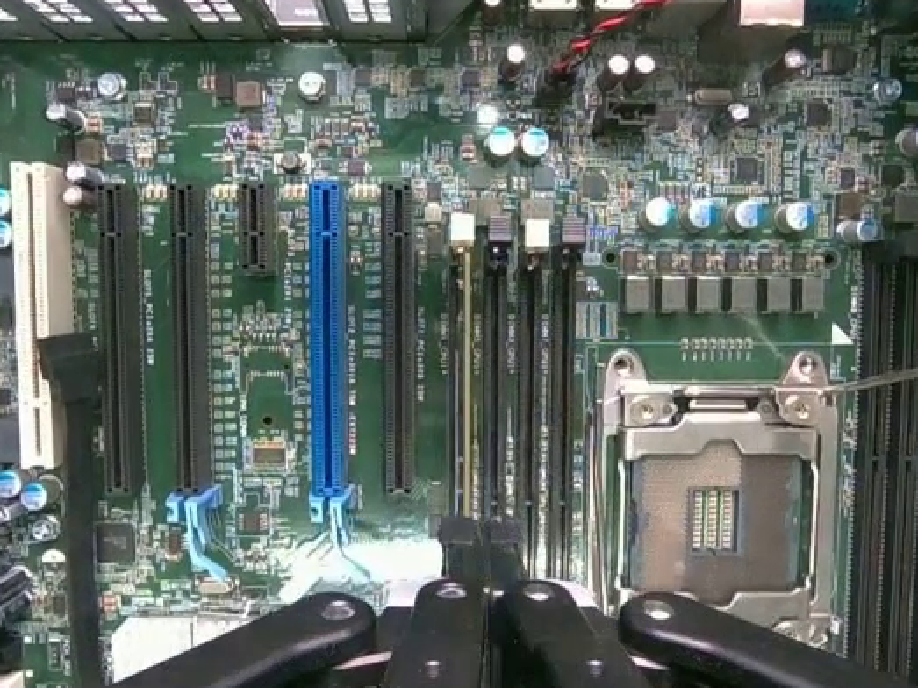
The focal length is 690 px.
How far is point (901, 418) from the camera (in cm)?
20.6
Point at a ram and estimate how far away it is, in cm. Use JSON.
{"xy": [467, 376], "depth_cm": 20.7}
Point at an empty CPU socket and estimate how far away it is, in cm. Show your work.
Pixel: (713, 515)
Edge pixels: (621, 485), (834, 489)
Size in pixels = sqrt((834 - 621)**2 + (489 - 485)**2) = 213 px
Real size ~ 6.6 cm
Distance from the camera = focal length * real size / size in pixels = 690 * 6.6 / 213 = 21.4 cm
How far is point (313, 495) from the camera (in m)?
0.20
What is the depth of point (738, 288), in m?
0.20
